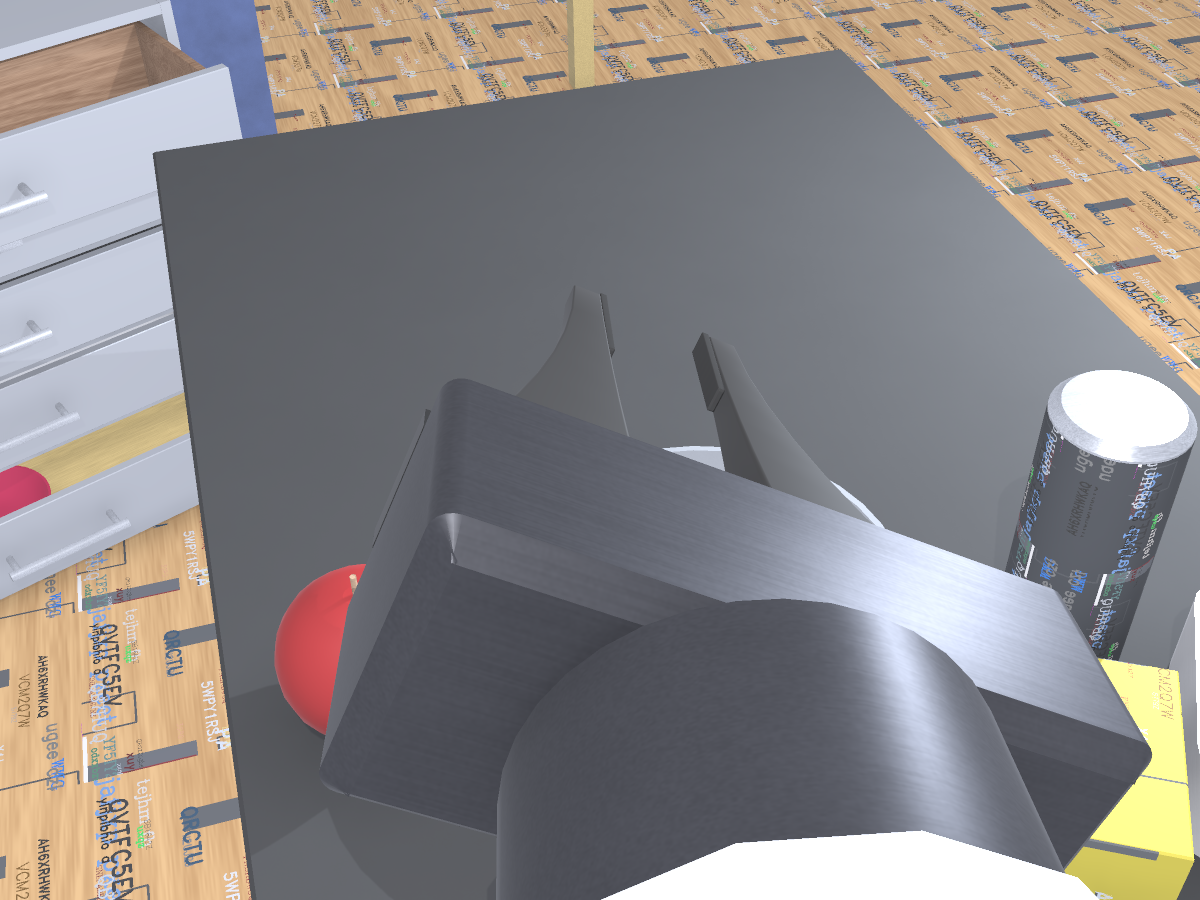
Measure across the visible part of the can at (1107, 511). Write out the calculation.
Physical span ≈ 5.2 cm
Edges: (1027, 484), (1163, 531)
Apparent span = √((1163 - 1027)² + (531 - 484)²) = 144 px
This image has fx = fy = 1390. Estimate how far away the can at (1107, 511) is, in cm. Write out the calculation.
Distance = focal length · physical span / apparent span = 1390 · 5.2 / 144 = 50.2 cm
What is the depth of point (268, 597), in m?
0.627
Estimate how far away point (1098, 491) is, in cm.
50.6
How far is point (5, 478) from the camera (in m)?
1.684
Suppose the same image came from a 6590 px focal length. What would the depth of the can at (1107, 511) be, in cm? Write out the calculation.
Distance = focal length · physical span / apparent span = 6590 · 5.2 / 144 = 238.0 cm
